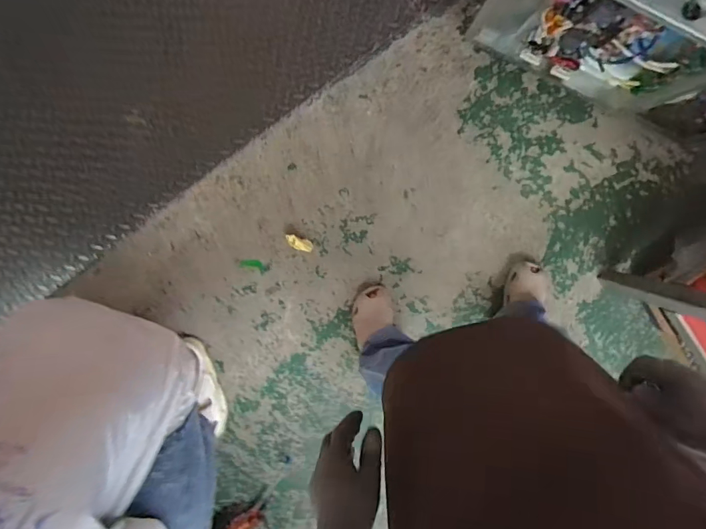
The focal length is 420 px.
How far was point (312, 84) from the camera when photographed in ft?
3.319

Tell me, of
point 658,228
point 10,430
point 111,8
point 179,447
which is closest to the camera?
point 10,430

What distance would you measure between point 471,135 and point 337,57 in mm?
379

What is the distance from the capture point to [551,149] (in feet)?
3.421

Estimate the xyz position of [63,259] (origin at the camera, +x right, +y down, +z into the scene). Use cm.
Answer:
(-69.6, -1.2, 99.9)

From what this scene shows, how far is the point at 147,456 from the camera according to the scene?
0.728 metres

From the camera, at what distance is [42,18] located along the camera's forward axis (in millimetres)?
895

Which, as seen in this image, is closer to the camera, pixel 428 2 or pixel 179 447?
pixel 179 447

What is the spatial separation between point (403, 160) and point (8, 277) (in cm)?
94.2

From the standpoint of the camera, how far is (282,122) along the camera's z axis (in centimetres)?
102.8

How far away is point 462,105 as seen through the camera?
3.352 ft

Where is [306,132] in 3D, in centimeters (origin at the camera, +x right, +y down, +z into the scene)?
(-11.5, -32.9, 103.4)

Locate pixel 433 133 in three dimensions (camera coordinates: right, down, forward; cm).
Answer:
(20.0, -32.6, 103.6)

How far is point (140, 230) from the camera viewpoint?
1049 mm

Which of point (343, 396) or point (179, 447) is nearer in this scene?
point (179, 447)

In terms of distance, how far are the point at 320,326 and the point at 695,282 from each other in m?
0.820

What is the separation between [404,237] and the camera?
3.522 ft

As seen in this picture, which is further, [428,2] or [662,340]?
[662,340]

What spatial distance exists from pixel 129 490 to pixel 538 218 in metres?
1.049

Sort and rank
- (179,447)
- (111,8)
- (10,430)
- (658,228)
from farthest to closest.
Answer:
(658,228)
(111,8)
(179,447)
(10,430)

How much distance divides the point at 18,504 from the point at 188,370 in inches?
12.78

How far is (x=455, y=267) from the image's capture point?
107.9 centimetres

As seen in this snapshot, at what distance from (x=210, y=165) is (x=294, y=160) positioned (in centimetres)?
20.5
